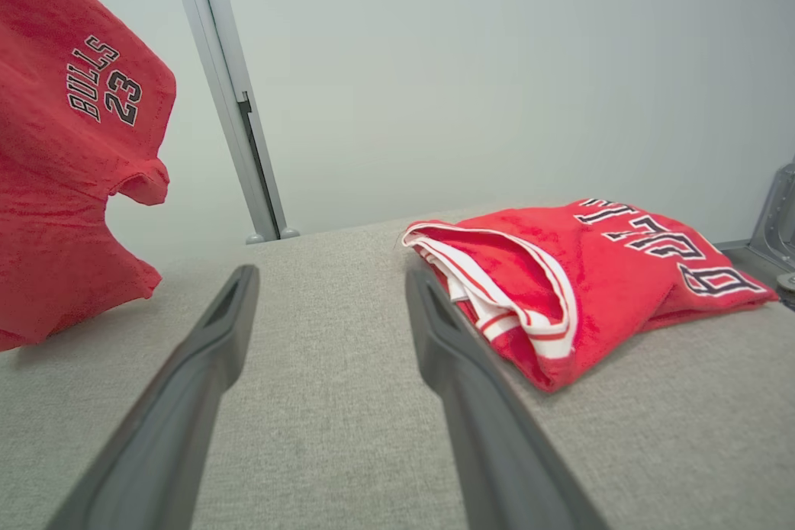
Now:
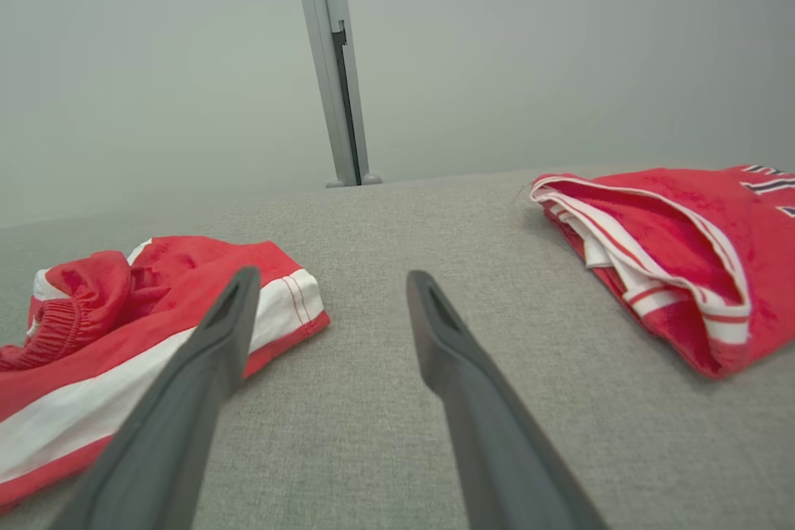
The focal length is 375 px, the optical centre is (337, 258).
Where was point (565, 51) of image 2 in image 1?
[445, 112]
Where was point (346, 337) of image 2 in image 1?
[231, 394]
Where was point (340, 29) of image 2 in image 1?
[245, 99]
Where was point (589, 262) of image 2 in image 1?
[452, 297]
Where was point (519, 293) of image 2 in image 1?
[393, 332]
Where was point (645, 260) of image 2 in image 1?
[493, 291]
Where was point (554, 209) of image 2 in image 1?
[422, 252]
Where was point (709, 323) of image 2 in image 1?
[535, 342]
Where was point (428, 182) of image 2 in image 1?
[328, 235]
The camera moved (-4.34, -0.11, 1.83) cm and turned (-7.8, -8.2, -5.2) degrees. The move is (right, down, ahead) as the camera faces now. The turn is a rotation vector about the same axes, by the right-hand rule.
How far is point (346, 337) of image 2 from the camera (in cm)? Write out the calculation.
Same point in image 1: (231, 394)
Lens distortion: small
Corrected for the turn = (231, 394) rotated by (7.8, 8.2, 5.2) degrees = (281, 328)
Shift in x = 281 - 346 = -65 px
Pixels from centre = 281 - 337 = -56 px
Depth = (focal length * move right - pixels from centre * move ahead) / shift = (375 * (-4.34) - (-56) * 1.83) / (-65) = (-1627.5 - (-102.48)) / (-65) = -1525.02 / (-65) = 23.5 cm
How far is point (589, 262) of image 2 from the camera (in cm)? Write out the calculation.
Same point in image 1: (452, 297)
Lens distortion: small
Corrected for the turn = (452, 297) rotated by (7.8, 8.2, 5.2) degrees = (511, 260)
Shift in x = 511 - 589 = -78 px
Pixels from centre = 511 - 337 = 174 px
Depth = (focal length * move right - pixels from centre * move ahead) / shift = (375 * (-4.34) - 174 * 1.83) / (-78) = (-1627.5 - 318.42) / (-78) = -1945.92 / (-78) = 24.9 cm
